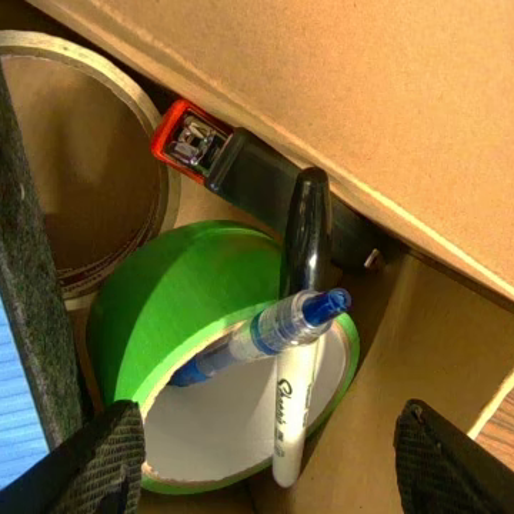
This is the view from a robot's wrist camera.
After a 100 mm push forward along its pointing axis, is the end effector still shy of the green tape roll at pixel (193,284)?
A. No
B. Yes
A. No

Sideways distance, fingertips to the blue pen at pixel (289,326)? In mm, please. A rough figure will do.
right 4 mm

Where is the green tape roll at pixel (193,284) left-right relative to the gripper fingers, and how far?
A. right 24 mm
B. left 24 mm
B. left 24 mm

